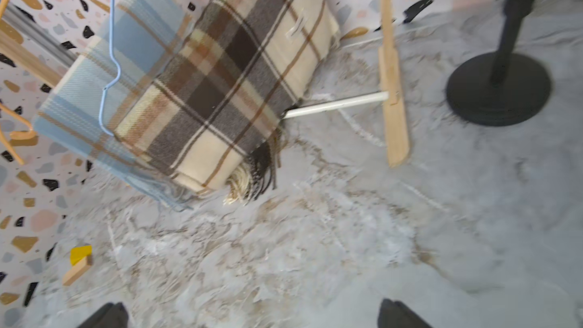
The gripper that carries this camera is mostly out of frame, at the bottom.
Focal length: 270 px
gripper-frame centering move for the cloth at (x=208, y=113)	7.0 centimeters left, 2.9 centimeters down.
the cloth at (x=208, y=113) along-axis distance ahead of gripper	31.4 centimeters.
